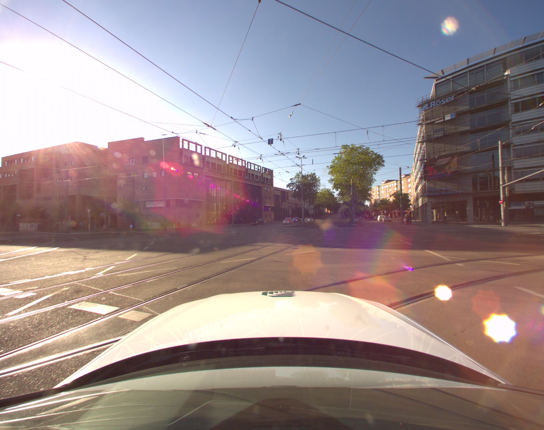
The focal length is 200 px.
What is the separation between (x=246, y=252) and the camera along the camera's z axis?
984 centimetres

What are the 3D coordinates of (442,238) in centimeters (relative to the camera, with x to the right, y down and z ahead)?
(1079, 160, 1319)

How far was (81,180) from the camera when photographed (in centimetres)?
5024

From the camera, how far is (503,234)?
1490cm

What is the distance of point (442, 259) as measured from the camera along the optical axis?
23.1 ft

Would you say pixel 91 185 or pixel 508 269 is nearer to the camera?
pixel 508 269

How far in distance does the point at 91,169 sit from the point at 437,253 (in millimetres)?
70122

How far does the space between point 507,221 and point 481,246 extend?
107 feet

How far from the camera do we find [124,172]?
4879 cm

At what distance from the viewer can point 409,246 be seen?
10.1 metres

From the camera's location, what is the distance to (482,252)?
8.08 meters

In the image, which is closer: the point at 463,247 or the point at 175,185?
the point at 463,247

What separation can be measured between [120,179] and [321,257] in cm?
5765

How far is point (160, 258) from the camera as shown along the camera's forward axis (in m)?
8.86

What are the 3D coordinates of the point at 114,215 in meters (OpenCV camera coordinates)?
(-42.84, 0.43, 54.19)

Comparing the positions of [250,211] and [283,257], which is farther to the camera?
[250,211]

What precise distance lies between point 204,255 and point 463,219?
46.4 metres

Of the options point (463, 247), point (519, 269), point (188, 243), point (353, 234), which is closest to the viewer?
point (519, 269)

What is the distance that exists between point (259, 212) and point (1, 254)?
58.1m

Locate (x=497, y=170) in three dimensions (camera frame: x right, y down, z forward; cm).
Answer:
(3409, -651, 3125)

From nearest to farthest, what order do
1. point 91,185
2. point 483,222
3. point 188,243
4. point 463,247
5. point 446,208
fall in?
1. point 463,247
2. point 188,243
3. point 483,222
4. point 446,208
5. point 91,185

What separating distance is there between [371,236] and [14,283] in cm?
1829

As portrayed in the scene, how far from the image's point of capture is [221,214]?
53750 millimetres
